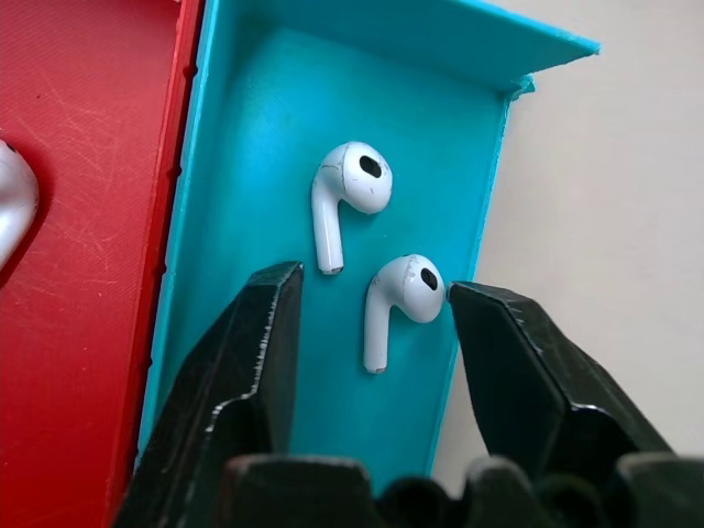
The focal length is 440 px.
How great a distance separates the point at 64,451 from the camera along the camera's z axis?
0.318ft

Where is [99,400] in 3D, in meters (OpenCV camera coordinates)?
(-0.057, 0.032, 0.099)

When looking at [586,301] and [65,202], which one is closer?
[65,202]

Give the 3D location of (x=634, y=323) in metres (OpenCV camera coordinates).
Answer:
(0.085, 0.018, 0.128)

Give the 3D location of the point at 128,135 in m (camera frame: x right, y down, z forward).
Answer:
(-0.049, -0.029, 0.097)

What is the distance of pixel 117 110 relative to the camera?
96 millimetres

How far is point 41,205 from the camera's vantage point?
9.4 cm

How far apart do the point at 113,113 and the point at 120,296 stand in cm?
4.1

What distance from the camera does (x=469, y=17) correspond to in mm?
84

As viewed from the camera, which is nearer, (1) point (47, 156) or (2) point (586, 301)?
(1) point (47, 156)

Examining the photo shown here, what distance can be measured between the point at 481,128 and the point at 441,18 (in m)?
0.034

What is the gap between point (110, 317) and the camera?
0.322ft

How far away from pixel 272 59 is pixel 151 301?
0.214 ft

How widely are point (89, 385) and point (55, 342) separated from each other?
1.2 cm

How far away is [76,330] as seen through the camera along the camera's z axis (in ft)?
0.316

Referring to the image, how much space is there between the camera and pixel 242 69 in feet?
0.333

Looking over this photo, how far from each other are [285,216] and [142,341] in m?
0.047

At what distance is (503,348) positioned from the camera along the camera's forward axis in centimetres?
7.7

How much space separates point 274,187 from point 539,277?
7.5 centimetres

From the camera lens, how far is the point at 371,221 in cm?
11.1
